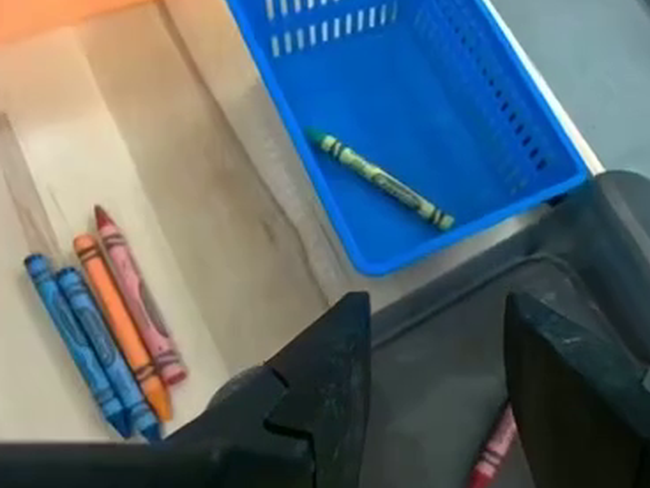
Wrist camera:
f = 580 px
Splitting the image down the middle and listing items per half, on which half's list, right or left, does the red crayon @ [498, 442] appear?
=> right
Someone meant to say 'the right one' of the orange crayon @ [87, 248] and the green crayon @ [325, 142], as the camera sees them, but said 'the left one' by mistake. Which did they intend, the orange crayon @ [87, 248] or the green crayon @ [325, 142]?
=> the green crayon
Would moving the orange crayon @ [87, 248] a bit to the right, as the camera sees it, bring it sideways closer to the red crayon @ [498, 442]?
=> yes
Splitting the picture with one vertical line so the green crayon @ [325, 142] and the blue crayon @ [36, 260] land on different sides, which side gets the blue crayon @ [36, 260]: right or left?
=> left
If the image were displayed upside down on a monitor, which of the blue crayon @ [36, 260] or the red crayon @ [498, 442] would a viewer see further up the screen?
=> the red crayon
